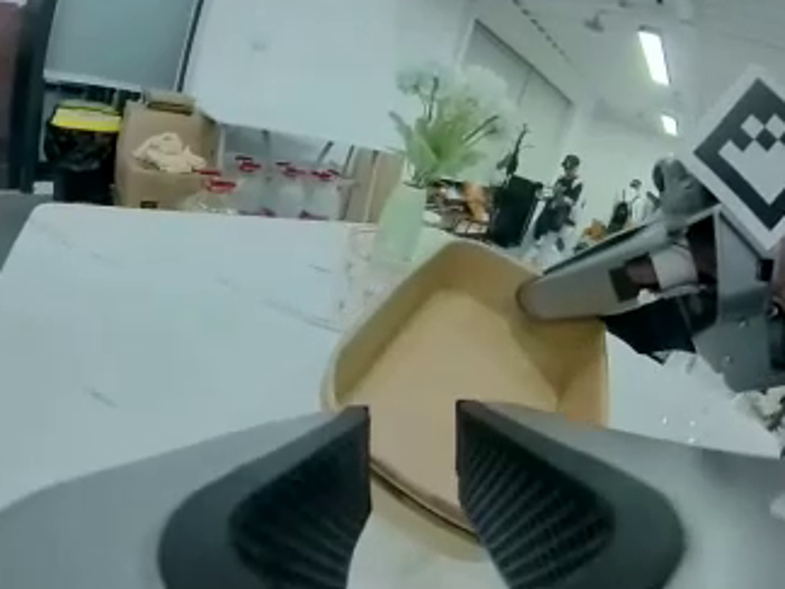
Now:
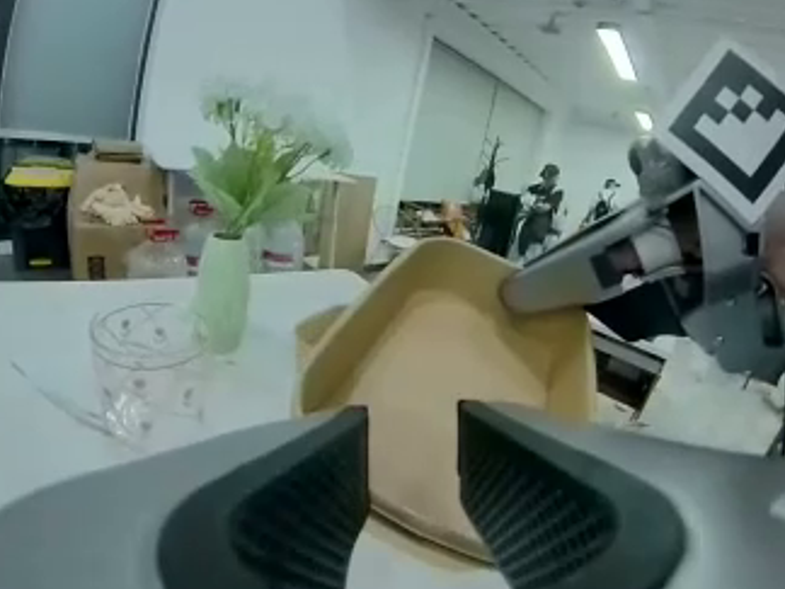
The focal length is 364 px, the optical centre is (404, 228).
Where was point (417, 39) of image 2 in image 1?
[459, 20]
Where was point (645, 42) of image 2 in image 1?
[682, 50]
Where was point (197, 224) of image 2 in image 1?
[244, 178]
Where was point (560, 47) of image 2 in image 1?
[598, 43]
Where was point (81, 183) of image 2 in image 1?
[131, 129]
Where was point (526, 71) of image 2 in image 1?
[560, 62]
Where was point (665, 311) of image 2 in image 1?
moved
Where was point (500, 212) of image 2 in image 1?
[518, 196]
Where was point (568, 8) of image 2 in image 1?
[612, 7]
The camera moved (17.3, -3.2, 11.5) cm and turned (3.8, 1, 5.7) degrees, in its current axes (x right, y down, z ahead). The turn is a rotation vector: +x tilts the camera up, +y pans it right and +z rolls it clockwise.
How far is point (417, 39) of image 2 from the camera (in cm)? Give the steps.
Match in image 1: (459, 20)
Lens distortion: too large to triangulate
Depth by eye ≈ 337.5 cm
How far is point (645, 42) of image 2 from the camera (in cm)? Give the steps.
Match in image 1: (682, 50)
Lens distortion: too large to triangulate
Depth by eye ≈ 295.1 cm
